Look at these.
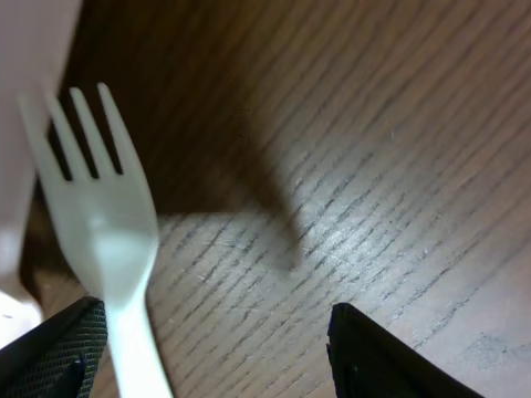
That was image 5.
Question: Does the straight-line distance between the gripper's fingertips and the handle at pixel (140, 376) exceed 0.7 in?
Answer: yes

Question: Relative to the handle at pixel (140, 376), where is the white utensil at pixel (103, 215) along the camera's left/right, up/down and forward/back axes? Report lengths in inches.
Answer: left: 0.2, up: 2.2, back: 0.9

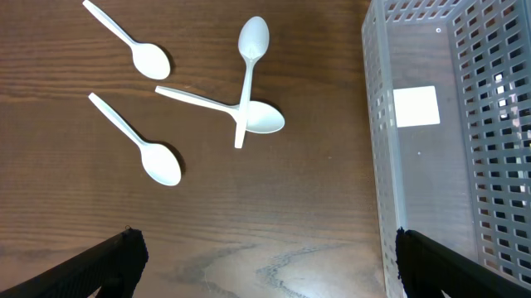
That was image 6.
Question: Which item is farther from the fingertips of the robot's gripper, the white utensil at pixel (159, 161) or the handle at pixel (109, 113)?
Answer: handle

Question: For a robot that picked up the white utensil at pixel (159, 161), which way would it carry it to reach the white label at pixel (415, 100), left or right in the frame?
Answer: right

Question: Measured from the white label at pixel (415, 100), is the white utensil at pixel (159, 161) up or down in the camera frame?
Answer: down

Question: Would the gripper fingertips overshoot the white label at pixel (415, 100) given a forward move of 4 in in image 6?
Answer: no

